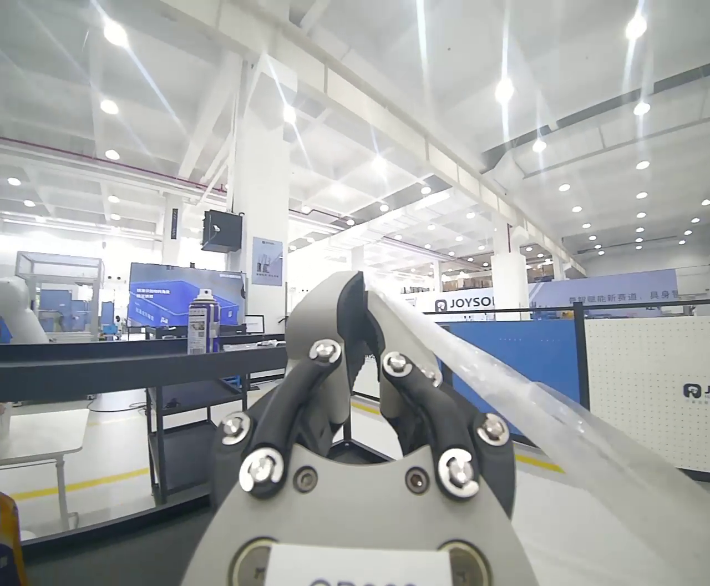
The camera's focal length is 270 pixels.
Farther one, pixel (98, 392) or pixel (551, 333)? Looks like pixel (551, 333).
Please tell me the depth of pixel (532, 357) as seen from the camera. I'd say 2040 millimeters.
What is the Euclidean distance between pixel (411, 380) and pixel (551, 333)? approx 2371 millimeters
Distance from pixel (594, 549) to pixel (98, 392)? 1902 millimeters or so.
how far away is pixel (411, 380) from the camera in this shot Maybe 79 millimeters.
please estimate depth for pixel (422, 9) That's 4426 millimeters.
I want to know how far pixel (532, 357) is from pixel (223, 433). Best guess: 2442 millimeters.
